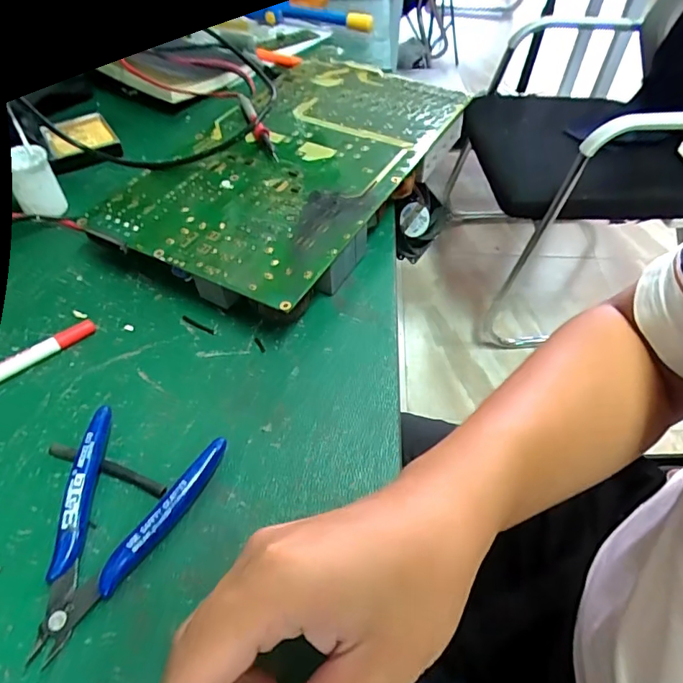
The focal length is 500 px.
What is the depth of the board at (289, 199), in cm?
45.0
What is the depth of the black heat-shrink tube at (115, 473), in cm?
28.3
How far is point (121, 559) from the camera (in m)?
0.25
